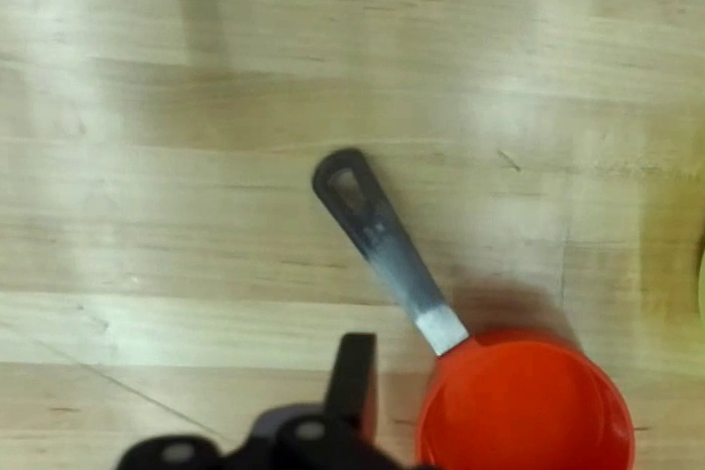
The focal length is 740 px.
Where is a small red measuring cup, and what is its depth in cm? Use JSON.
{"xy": [526, 422], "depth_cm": 28.1}
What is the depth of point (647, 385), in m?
0.291
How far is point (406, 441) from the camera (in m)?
0.289
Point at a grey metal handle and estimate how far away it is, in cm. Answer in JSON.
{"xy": [347, 188], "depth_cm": 25.1}
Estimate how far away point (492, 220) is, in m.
0.265
